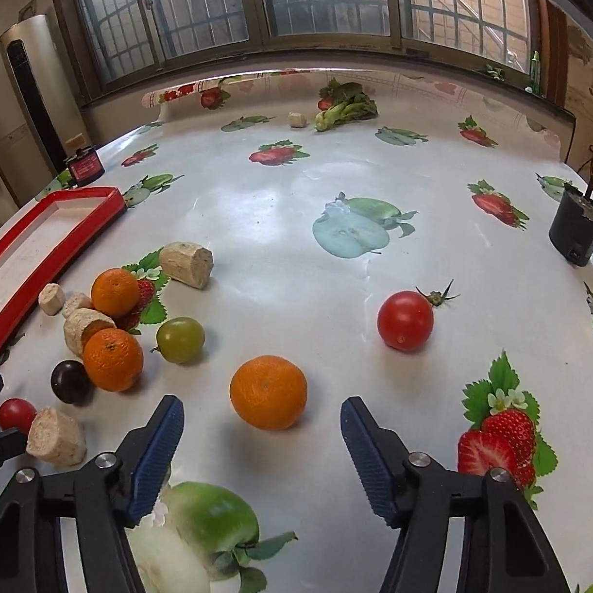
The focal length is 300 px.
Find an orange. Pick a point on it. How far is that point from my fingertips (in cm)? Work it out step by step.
Where the fingertips would meet: at (263, 405), depth ≈ 12.9 cm
Orange: at (268, 392), depth ≈ 12.4 cm
Ahead = object depth - fingertip depth = 12.4 - 12.9 = -0.5 cm
Right of the fingertips ≈ 0.2 cm
Down from the fingertips ≈ -0.7 cm
Straight-line distance = sqrt(ahead^2 + right^2 + down^2) = sqrt((-0.5)^2 + 0.2^2 + (-0.7)^2) = 0.9 cm
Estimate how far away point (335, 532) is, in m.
0.106
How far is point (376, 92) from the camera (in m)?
0.386
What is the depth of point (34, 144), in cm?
137.2
